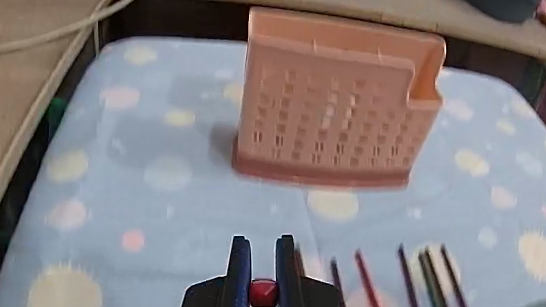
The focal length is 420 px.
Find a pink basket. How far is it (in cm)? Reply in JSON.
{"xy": [339, 98], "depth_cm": 34.9}
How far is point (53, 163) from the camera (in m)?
0.384
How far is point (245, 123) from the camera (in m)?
0.378
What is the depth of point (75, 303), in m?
0.282
